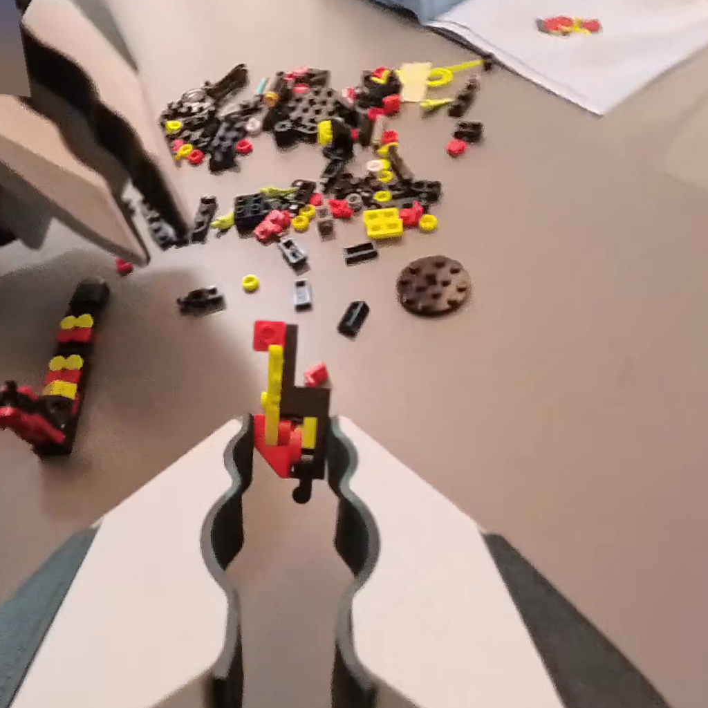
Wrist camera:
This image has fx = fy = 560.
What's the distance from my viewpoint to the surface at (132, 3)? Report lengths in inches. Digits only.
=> 18.4
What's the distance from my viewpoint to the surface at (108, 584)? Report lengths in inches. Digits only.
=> 2.9
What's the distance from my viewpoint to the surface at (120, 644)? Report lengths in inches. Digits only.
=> 2.5
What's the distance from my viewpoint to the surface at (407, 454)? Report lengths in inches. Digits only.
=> 8.5
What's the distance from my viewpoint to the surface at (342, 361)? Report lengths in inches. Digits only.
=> 9.8
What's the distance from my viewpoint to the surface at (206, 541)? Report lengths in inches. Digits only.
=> 3.3
